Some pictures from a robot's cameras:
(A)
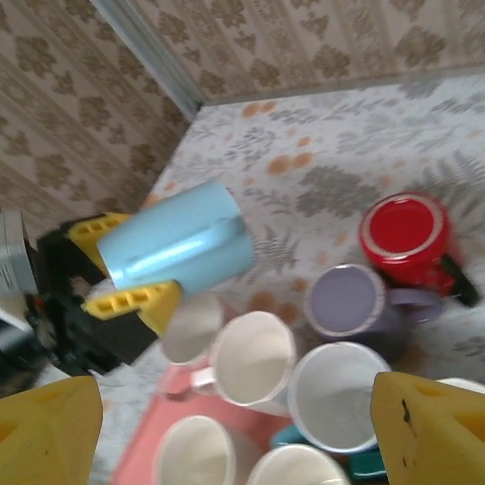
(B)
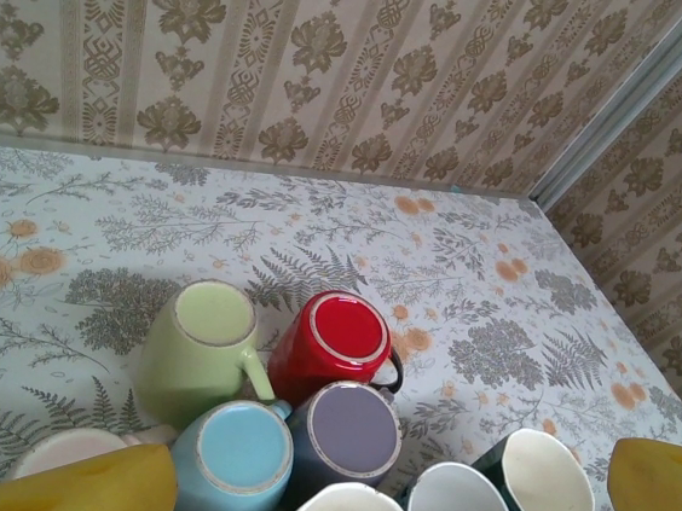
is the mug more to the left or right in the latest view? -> left
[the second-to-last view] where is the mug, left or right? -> right
